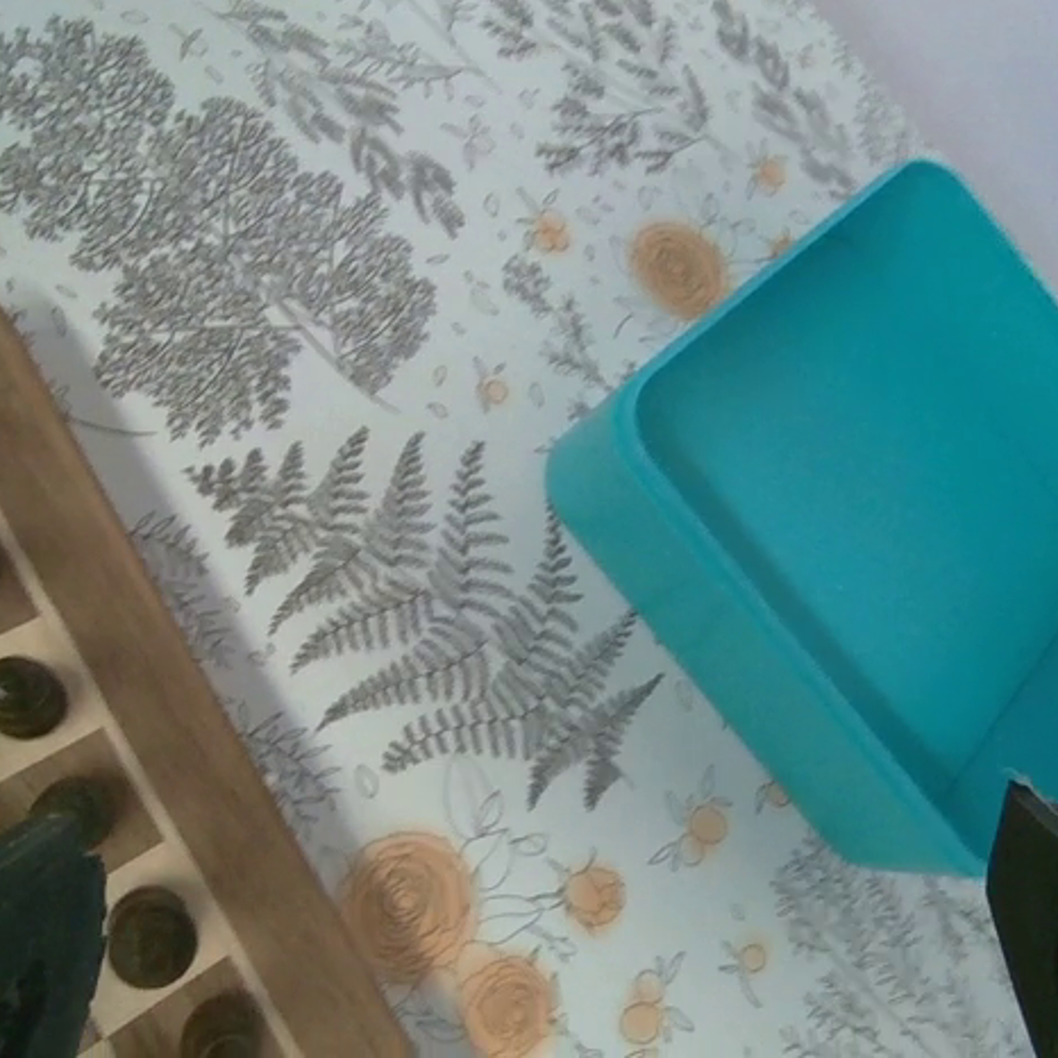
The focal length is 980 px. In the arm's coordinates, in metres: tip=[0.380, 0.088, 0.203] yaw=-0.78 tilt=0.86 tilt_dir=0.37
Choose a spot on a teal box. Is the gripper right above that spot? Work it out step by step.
Teal box: pixel (922, 423)
Spot straight below the gripper: (293, 855)
Error right in the picture: about 0.231 m
Error up in the picture: about 0.159 m
Picture right, in the arm's axes = (cos(yaw), sin(yaw)) = (cos(-0.78), sin(-0.78)) = (0.711, -0.703)
Picture up, in the arm's axes = (-sin(yaw), cos(yaw)) = (0.703, 0.711)
Move = error right * picture right + error up * picture up = 0.231 * (0.711, -0.703) + 0.159 * (0.703, 0.711) = (0.276, -0.049) m
New position = tip + move = (0.380, 0.088) + (0.276, -0.049) = (0.656, 0.039) m
Length of the move = sqrt(0.276^2 + (-0.049)^2) = 0.280 m
Lined up (within 0.02 m)? 0.280 >= 0.02, so no
